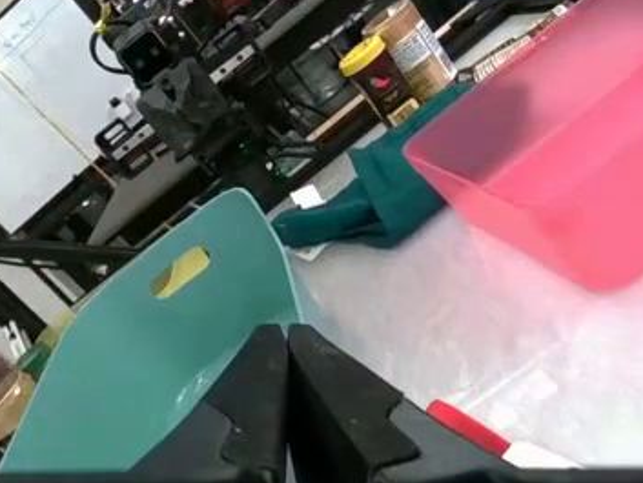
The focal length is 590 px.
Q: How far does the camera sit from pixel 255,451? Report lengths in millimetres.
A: 61 millimetres.
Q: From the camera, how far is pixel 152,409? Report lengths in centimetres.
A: 45.9 centimetres.
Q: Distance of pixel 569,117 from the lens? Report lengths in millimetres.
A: 480 millimetres.
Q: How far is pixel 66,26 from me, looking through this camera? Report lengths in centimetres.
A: 327.2 centimetres.
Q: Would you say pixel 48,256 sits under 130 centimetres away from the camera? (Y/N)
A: Y.
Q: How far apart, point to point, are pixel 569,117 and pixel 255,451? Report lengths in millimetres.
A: 475 millimetres.
